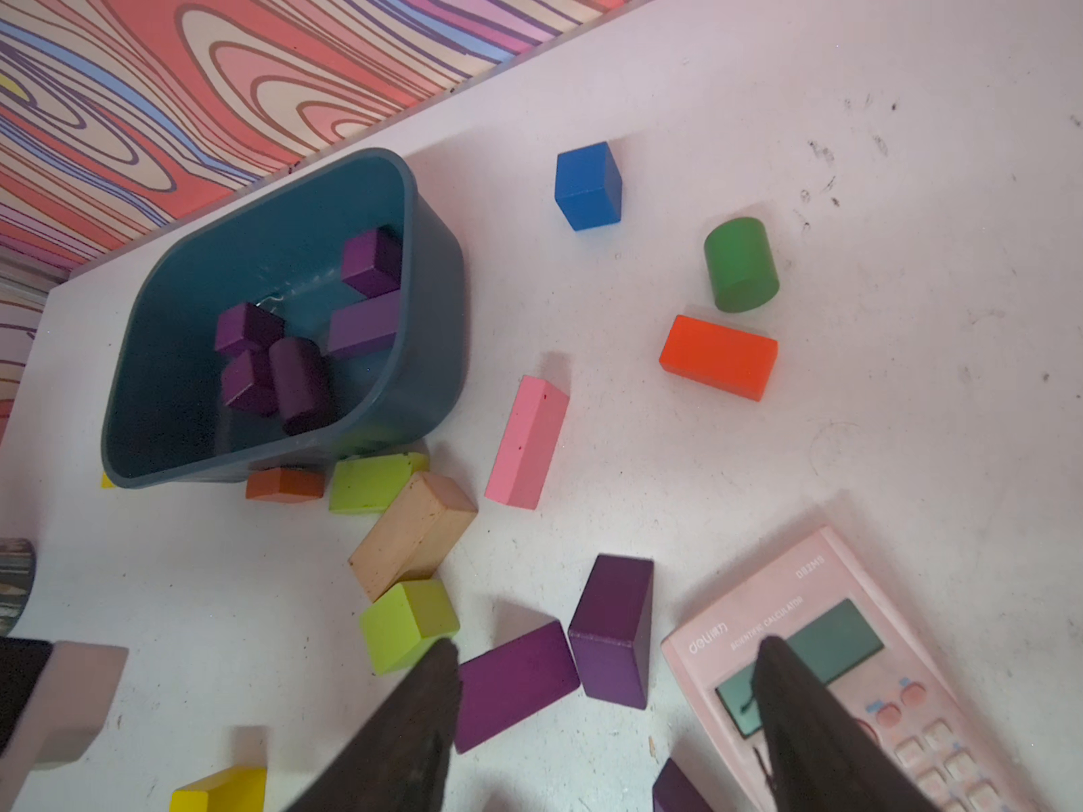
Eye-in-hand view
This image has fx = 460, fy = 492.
Query: Is a small leftward camera yaw a good way to centre the pink calculator?
Result: No
Query: Which side of the pink calculator, right or left as the camera sees it, would you poke so that it slides closer to the pink bar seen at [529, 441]?
Result: Right
